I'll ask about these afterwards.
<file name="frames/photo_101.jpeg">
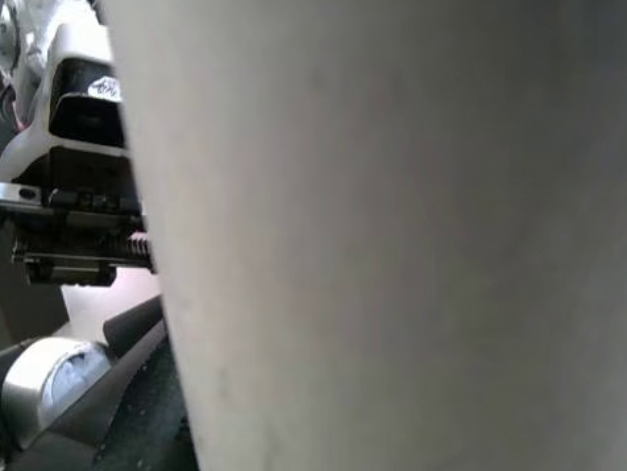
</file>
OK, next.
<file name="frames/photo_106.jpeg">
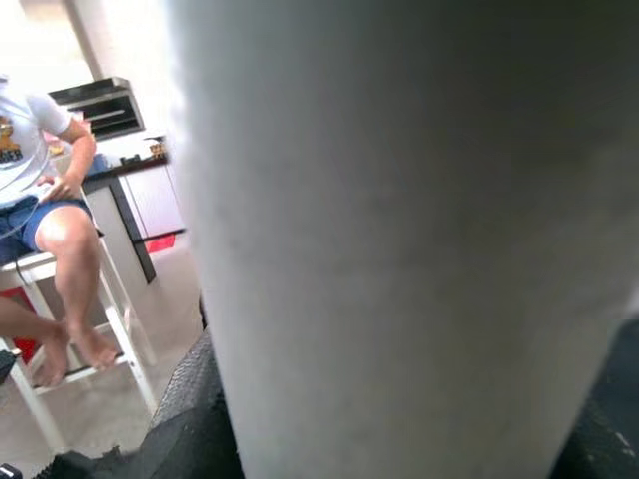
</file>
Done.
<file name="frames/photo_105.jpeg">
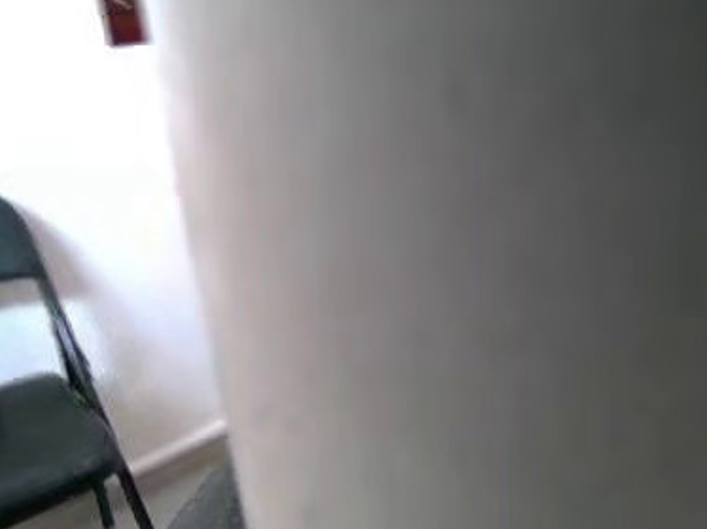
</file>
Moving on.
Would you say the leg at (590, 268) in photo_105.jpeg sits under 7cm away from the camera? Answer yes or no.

Yes

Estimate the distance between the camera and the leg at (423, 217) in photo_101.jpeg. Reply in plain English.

Roughly 4.7cm from the viewpoint.

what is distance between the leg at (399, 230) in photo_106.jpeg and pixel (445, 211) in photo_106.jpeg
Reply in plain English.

I get 0.6cm.

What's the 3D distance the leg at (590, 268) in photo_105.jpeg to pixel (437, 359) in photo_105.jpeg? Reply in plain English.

~1.1cm

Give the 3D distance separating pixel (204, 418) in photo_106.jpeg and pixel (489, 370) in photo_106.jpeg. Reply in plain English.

Around 4.3cm, point to point.

